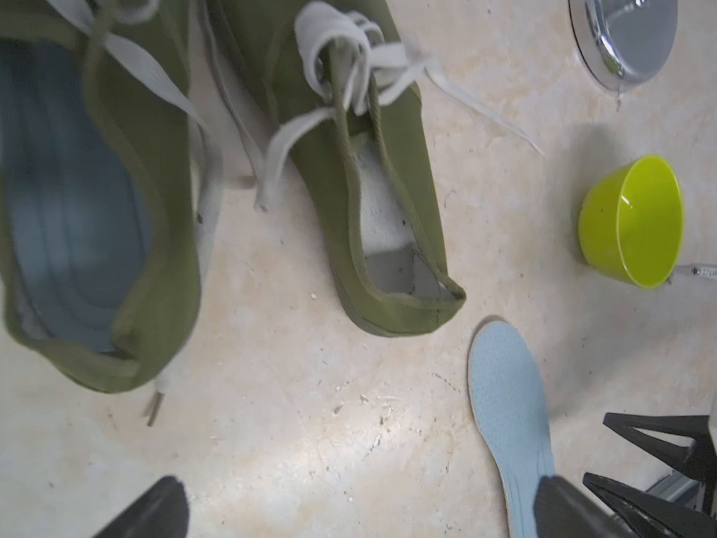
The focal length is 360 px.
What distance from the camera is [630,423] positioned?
0.989 ft

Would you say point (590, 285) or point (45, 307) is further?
point (590, 285)

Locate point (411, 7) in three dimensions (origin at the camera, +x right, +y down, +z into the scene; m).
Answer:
(0.039, -0.179, 0.272)

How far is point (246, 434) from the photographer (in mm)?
222

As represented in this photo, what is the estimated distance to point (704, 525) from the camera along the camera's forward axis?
232mm

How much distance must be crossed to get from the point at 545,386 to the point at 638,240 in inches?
6.54

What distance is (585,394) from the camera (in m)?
0.38

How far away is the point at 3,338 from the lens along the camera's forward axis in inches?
6.61

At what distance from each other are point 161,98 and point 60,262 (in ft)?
0.28

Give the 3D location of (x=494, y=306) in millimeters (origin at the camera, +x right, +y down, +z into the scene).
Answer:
(118, 31, 318)

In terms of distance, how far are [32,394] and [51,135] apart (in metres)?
0.12

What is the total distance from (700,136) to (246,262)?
585 mm

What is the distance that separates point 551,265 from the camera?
351mm

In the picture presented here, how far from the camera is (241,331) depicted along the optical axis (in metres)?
0.22

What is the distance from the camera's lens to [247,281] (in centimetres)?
22.1

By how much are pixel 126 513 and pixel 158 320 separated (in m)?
0.09

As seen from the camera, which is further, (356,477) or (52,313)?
(356,477)

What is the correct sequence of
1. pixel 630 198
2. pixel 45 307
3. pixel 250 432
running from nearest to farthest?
1. pixel 45 307
2. pixel 250 432
3. pixel 630 198

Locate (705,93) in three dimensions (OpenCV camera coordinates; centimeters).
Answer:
(44.0, -20.9, 47.9)

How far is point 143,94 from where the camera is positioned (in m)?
0.14

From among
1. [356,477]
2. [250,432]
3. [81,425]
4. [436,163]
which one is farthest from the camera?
[436,163]

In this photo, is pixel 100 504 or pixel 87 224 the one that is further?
pixel 100 504

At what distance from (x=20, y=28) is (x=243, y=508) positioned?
0.793ft
